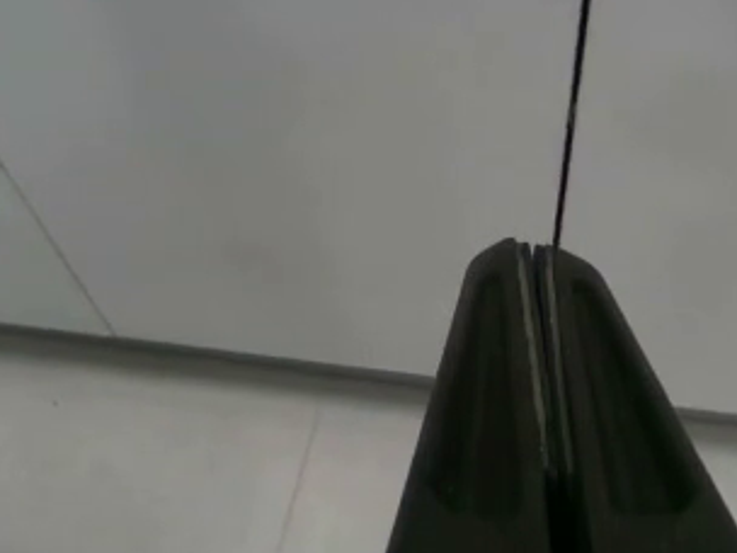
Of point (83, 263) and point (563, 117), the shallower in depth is point (563, 117).
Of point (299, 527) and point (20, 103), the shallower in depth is point (20, 103).
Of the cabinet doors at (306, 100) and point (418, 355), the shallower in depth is the cabinet doors at (306, 100).
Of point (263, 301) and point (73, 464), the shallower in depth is point (263, 301).
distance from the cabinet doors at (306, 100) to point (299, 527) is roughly 42.3 cm
